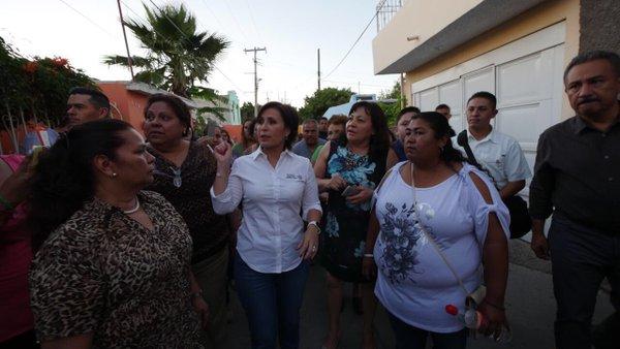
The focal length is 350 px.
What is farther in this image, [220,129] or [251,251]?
[220,129]

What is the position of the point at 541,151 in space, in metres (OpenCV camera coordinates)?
(1.58, -0.16, 2.41)

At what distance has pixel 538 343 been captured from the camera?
2844mm

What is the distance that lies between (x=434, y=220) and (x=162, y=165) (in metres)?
1.65

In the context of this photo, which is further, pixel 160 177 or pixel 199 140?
pixel 199 140

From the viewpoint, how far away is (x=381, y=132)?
280cm

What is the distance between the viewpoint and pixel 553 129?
7.77ft

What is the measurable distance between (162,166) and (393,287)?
1.59m

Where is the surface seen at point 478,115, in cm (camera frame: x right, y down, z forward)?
(161, -57, 337)

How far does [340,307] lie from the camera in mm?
2910

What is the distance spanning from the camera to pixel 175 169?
2.26m

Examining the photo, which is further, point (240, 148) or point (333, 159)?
point (240, 148)

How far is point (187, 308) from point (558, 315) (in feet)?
7.34

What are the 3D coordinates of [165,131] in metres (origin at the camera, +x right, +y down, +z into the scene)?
(-0.92, -0.28, 2.27)

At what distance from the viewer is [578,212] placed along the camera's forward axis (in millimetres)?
2141

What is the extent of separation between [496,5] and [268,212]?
15.3ft

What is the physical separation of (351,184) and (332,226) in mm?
366

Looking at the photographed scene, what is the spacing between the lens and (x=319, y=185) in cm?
281

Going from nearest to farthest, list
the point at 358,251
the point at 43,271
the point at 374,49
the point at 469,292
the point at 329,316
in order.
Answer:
1. the point at 43,271
2. the point at 469,292
3. the point at 358,251
4. the point at 329,316
5. the point at 374,49

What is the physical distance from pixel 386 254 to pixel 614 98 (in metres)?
1.61

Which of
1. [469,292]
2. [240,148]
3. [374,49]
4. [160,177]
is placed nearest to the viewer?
[469,292]

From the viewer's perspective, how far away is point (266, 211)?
2281 millimetres

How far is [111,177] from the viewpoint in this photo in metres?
1.43
